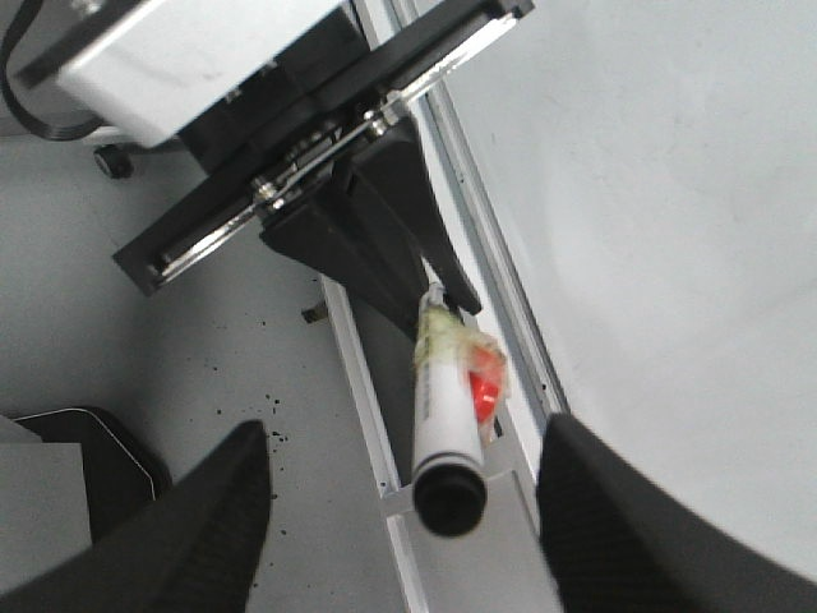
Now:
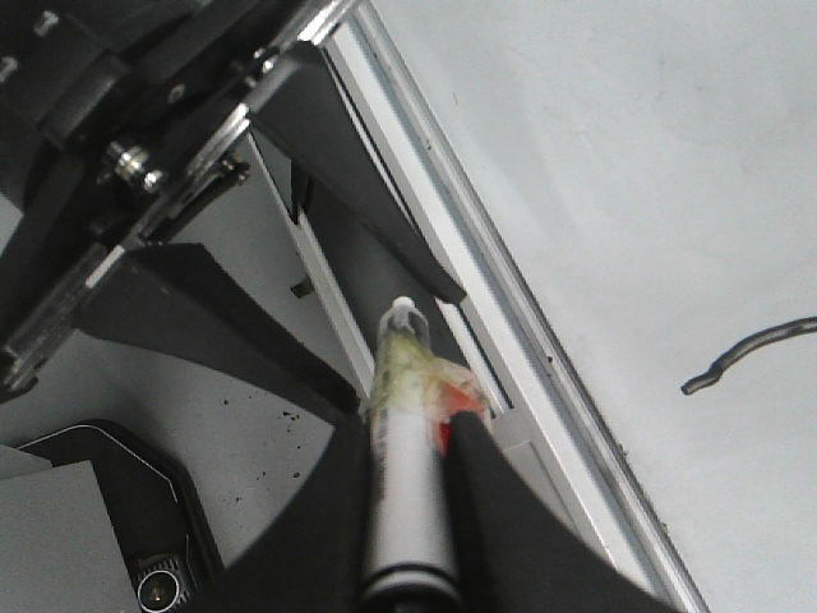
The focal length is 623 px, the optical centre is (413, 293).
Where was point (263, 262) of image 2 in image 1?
[281, 283]
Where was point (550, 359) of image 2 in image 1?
[544, 387]
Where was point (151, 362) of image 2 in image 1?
[155, 360]
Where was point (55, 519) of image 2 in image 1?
[37, 492]
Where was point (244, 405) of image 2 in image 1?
[237, 418]
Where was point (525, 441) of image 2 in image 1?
[508, 469]
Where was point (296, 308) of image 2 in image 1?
[304, 332]
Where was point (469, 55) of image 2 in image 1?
[511, 101]
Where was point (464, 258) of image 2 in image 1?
[477, 287]
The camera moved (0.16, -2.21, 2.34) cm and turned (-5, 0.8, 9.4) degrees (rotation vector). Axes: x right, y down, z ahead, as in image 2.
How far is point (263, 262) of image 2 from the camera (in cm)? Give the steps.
In image 1: (281, 283)
Lens distortion: small
Corrected for the turn = (281, 283) rotated by (5, -0.8, -9.4) degrees = (267, 251)
Shift in y = 251 - 262 = -11 px
Pixels from centre = 251 - 293 = -42 px
Depth = (focal length * move down - pixels from centre * move ahead) / shift = (623 * (-2.21) - (-42) * 2.34) / (-11) = (-1376.83 - (-98.28)) / (-11) = -1278.55 / (-11) = 116.2 cm
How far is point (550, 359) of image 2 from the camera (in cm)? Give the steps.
In image 1: (544, 387)
Lens distortion: small
Corrected for the turn = (544, 387) rotated by (5, -0.8, -9.4) degrees = (543, 310)
Shift in y = 310 - 359 = -49 px
Pixels from centre = 310 - 293 = 17 px
Depth = (focal length * move down - pixels from centre * move ahead) / shift = (623 * (-2.21) - 17 * 2.34) / (-49) = (-1376.83 - 39.78) / (-49) = -1416.61 / (-49) = 28.9 cm
